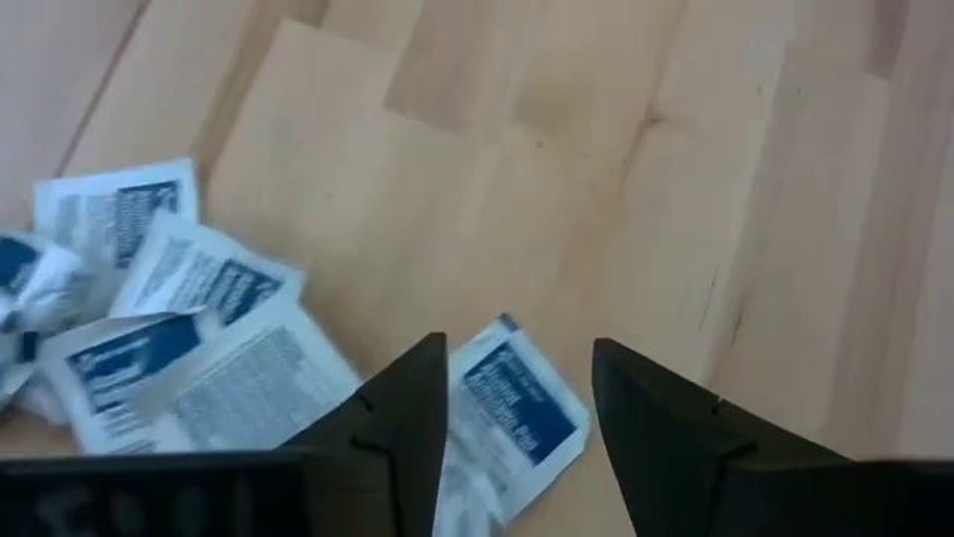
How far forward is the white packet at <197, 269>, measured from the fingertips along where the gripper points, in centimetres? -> Something like 3.8 centimetres.
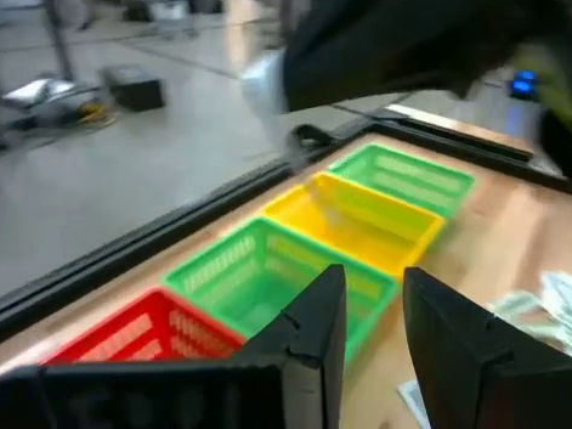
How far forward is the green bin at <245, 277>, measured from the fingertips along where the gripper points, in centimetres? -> Something like 22.9 centimetres.
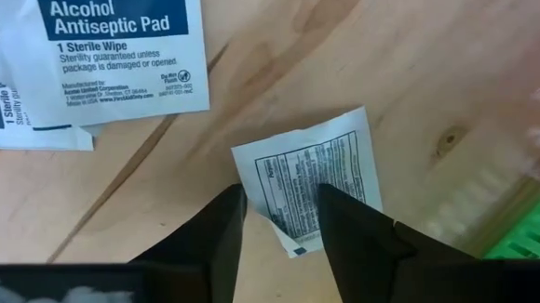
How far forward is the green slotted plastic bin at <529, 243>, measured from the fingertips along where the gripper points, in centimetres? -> Something like 1.1 centimetres.
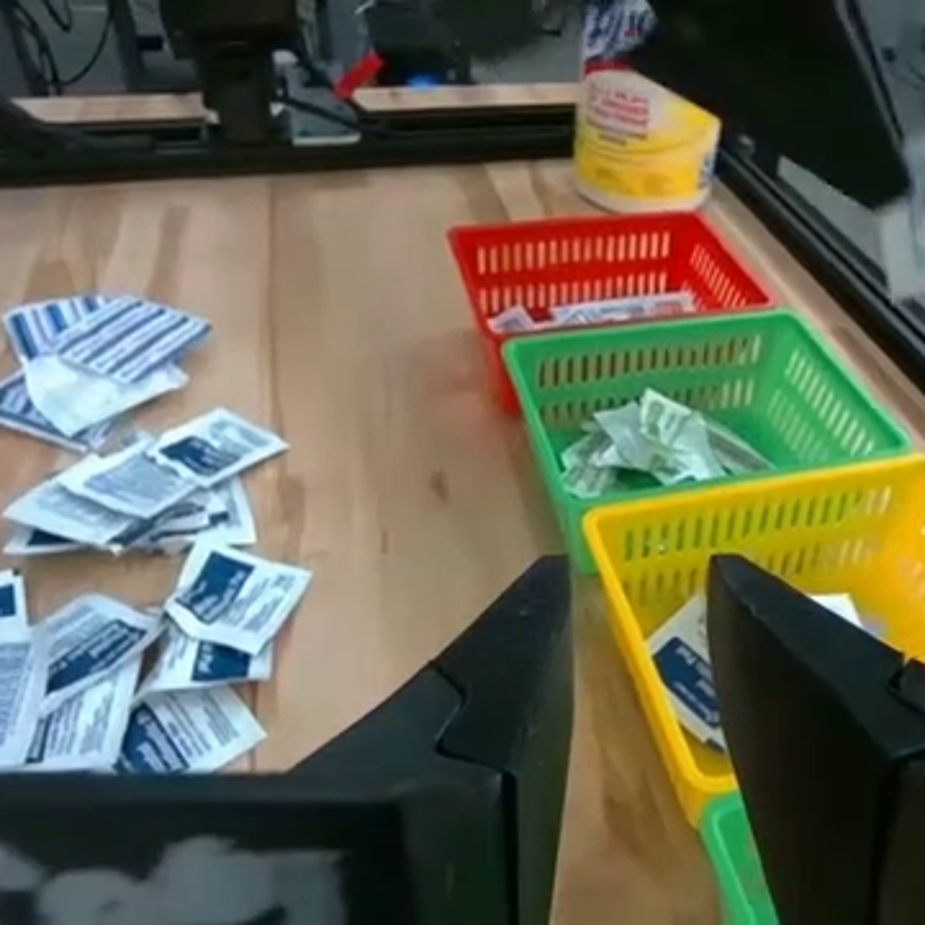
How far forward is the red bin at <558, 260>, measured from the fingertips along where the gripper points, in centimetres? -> Something like 40.4 centimetres.
